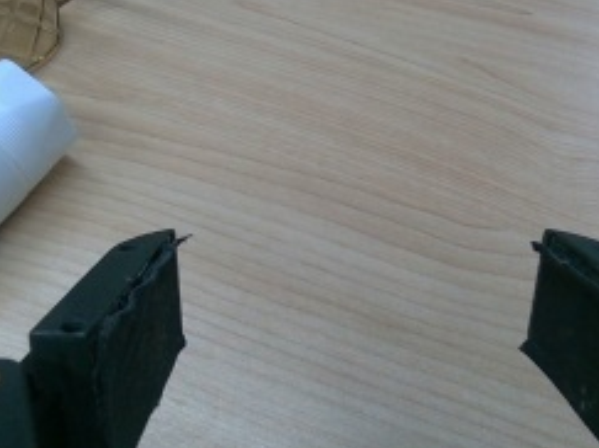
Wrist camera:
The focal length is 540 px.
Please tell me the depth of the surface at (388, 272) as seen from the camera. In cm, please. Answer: 17.3 cm
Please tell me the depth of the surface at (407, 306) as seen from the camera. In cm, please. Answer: 16.6 cm
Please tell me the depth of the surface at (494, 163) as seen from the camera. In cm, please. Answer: 20.6 cm
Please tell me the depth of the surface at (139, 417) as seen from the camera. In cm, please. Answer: 7.7 cm
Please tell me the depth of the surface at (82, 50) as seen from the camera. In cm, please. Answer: 24.2 cm
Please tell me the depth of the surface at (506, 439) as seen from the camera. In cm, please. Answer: 14.1 cm
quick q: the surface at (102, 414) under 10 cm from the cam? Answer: yes
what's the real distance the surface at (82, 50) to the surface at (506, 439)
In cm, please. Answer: 22.8 cm
